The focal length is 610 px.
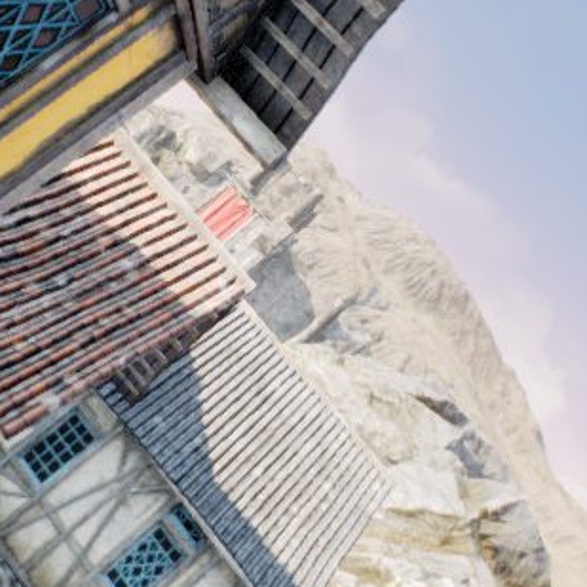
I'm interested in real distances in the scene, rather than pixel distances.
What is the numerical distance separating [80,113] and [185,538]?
26.6ft

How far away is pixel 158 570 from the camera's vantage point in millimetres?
10598

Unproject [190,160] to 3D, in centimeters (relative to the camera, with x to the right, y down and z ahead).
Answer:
(-874, -1132, 4974)

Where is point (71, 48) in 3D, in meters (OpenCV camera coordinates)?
(-1.58, -1.74, 4.06)

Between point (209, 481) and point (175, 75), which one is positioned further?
point (209, 481)

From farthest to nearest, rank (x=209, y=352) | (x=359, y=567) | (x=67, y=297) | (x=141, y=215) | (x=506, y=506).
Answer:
(x=506, y=506) > (x=359, y=567) > (x=209, y=352) > (x=141, y=215) > (x=67, y=297)

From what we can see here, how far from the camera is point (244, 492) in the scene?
11044mm

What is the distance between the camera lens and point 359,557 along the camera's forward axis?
991 inches

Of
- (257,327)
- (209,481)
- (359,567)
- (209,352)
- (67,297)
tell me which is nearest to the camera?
(67,297)

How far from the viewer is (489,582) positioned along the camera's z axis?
2886cm

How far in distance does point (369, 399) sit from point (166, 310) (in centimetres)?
3631

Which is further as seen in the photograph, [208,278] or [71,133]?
[208,278]

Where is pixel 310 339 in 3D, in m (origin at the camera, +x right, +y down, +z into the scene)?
(1.13, 3.27, 47.37)

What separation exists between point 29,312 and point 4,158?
258 cm

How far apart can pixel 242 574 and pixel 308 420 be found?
3.25 meters

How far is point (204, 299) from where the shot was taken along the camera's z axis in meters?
8.18

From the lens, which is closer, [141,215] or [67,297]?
[67,297]

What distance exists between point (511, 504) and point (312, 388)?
79.4 ft

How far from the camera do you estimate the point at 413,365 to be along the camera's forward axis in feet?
263

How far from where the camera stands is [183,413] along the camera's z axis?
11.2 metres

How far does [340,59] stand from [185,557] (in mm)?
8725

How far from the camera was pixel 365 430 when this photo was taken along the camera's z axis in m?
40.7

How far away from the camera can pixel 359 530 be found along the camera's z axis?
12.0m
